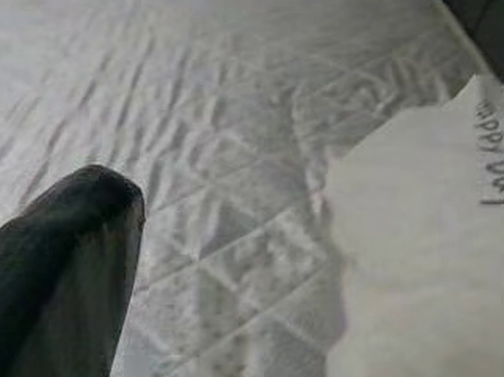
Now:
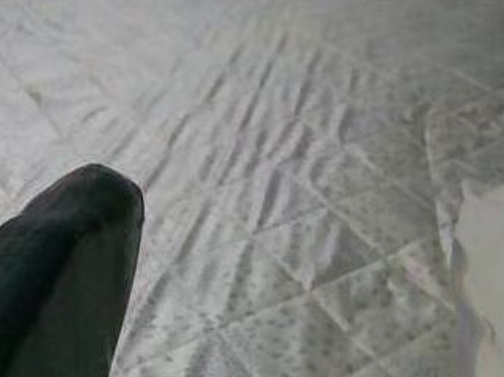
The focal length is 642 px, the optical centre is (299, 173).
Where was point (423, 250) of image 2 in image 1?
[297, 214]
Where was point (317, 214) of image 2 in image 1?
[199, 194]
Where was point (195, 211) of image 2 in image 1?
hidden
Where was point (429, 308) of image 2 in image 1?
[306, 261]
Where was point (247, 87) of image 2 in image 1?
[120, 88]
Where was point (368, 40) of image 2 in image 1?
[232, 35]
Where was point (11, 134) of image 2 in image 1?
out of view
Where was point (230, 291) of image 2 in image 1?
hidden
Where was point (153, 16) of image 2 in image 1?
[16, 29]
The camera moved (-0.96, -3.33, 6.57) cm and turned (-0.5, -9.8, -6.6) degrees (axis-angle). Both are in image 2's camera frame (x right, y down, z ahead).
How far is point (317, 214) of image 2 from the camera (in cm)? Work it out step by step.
Same point in image 1: (199, 194)
Lens distortion: small
Without the rotation = (199, 194) rotated by (0.5, 9.8, 6.6) degrees = (308, 183)
Shift in y = 183 - 214 = -31 px
Pixels from centre = 183 - 173 = 10 px
Depth = (focal length × move down - pixels from centre × move ahead) / shift = (642 × (-3.33) - 10 × 6.57) / (-31) = (-2137.86 - 65.7) / (-31) = -2203.56 / (-31) = 71.1 cm
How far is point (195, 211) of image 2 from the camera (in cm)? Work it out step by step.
Same point in image 1: hidden, so can't triangulate
Depth by eye ≈ 71.8 cm
